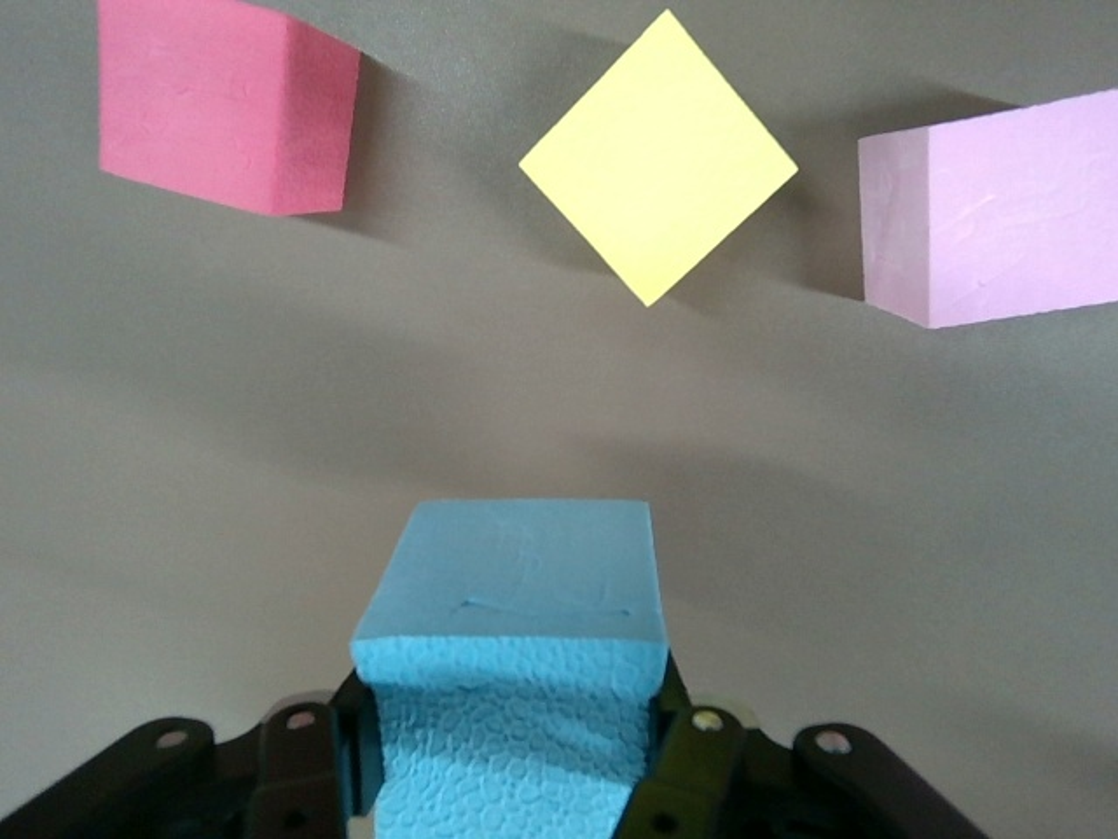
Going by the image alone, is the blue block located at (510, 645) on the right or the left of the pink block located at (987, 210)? left
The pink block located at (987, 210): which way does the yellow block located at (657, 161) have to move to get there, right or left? right
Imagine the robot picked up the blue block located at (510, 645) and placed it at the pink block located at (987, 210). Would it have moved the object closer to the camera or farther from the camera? farther
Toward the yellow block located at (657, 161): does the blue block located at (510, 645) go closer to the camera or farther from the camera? farther
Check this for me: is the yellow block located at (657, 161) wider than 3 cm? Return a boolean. True
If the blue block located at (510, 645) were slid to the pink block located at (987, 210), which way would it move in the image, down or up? up
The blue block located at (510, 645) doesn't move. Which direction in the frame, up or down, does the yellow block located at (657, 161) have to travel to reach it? down
